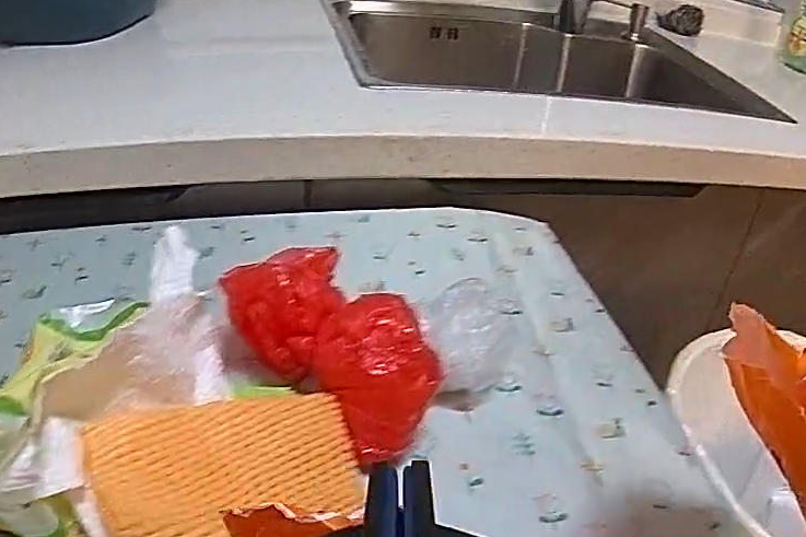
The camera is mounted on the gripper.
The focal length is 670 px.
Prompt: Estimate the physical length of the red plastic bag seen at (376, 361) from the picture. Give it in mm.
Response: about 76 millimeters

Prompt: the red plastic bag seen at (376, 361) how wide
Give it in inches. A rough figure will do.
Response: about 2 inches

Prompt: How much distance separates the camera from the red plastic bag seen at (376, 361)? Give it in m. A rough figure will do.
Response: about 0.33 meters

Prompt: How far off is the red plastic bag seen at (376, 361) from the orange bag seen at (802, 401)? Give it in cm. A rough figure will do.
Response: about 21 centimeters

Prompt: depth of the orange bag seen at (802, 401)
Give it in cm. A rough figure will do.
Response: about 18 centimeters

